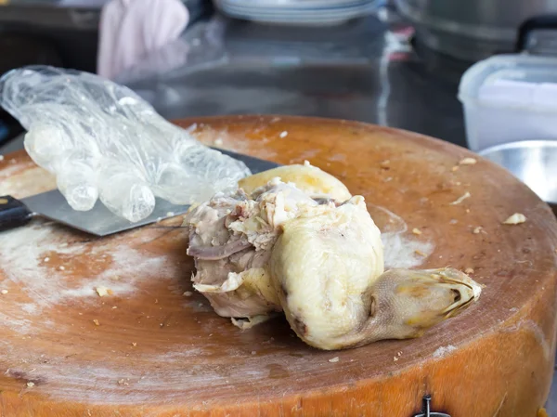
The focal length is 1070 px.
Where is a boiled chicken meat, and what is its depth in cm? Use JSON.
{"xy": [312, 262], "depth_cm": 69.1}
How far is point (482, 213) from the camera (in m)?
0.859
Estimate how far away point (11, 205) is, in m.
0.880
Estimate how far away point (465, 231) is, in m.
0.830
